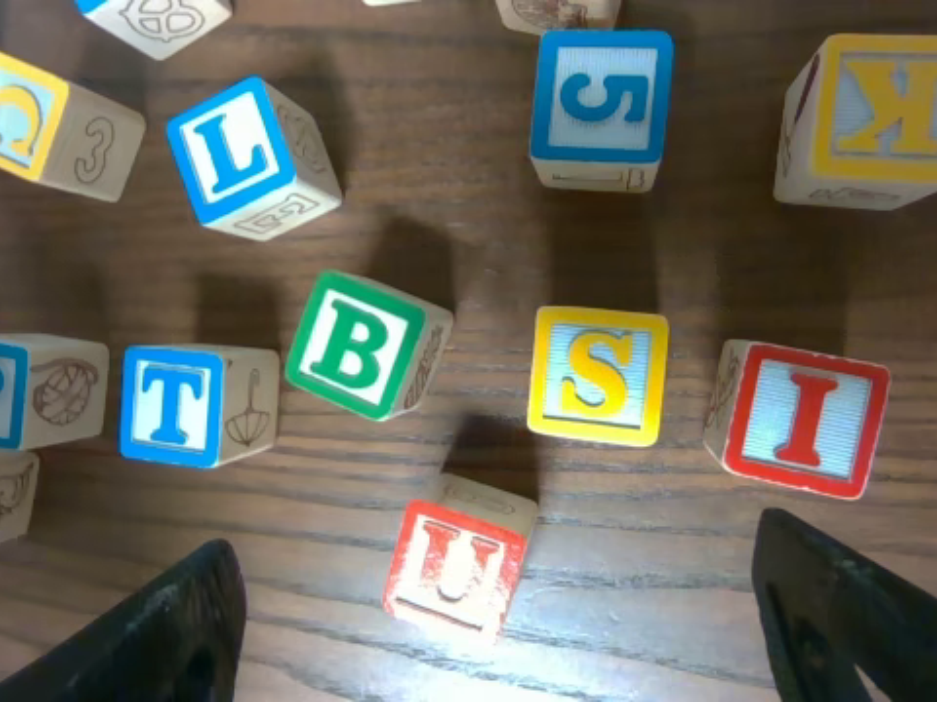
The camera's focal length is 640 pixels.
the yellow block at (598, 359) depth along approach from the fingertips	2.3 inches
tool tip to the blue block at (168, 422)	4.3 inches
wrist frame vert delta from the gripper's centerline to the yellow block at (598, 359)	up by 0.3 inches
the yellow block at (598, 359) lateral offset from jaws	right by 1.1 inches
